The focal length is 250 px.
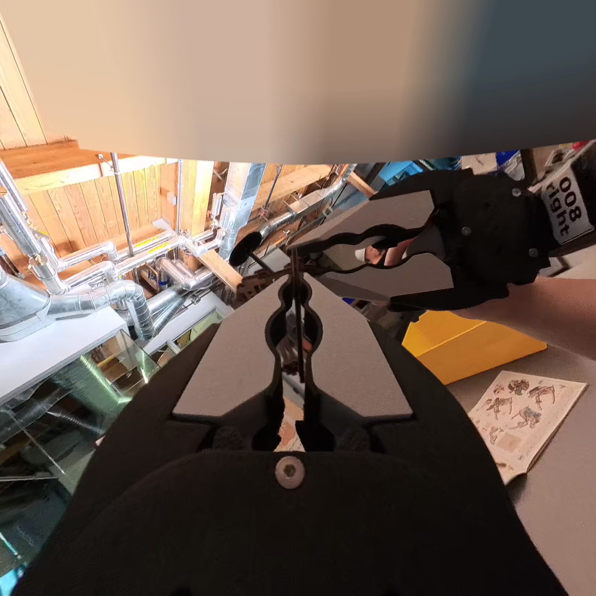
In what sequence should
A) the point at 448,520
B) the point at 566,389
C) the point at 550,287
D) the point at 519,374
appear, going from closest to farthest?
the point at 448,520 → the point at 550,287 → the point at 566,389 → the point at 519,374

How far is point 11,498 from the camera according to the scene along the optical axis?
13.972 feet

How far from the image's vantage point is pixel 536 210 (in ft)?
0.516

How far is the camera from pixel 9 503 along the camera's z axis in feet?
13.890

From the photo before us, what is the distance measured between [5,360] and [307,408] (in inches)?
128.06

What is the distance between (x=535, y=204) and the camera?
15.8 cm

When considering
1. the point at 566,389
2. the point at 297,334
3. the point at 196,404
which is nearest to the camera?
the point at 196,404

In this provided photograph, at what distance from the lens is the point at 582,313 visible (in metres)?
0.200

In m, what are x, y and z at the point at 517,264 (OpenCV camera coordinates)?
(0.136, -0.020, 0.154)

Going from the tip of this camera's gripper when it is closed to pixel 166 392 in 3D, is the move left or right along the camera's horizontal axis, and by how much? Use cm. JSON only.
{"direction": "left", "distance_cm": 3.7}

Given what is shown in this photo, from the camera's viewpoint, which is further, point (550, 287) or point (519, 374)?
point (519, 374)

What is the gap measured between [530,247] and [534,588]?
0.576 feet

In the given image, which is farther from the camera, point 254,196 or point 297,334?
point 254,196

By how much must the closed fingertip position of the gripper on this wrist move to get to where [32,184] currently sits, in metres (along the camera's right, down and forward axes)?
(-1.904, -0.798, 1.643)

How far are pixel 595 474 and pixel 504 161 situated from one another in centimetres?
247.9

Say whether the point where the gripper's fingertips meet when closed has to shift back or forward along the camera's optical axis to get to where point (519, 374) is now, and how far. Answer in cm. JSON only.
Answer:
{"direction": "forward", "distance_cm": 29.9}

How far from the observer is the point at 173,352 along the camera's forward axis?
4.212 m

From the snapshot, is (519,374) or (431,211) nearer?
(431,211)

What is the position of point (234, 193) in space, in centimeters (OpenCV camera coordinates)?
(-77.5, -127.9, 305.4)

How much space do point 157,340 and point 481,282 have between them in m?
4.441

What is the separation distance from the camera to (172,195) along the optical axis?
9.704 ft

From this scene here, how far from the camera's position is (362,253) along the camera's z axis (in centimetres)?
22.5

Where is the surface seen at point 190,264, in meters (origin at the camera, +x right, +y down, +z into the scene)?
(-1.656, -0.522, 3.838)

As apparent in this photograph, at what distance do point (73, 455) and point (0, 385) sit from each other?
168.91 inches

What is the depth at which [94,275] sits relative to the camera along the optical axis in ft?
7.877

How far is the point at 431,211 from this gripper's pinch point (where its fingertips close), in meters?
0.098

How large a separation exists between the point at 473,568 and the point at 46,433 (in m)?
6.652
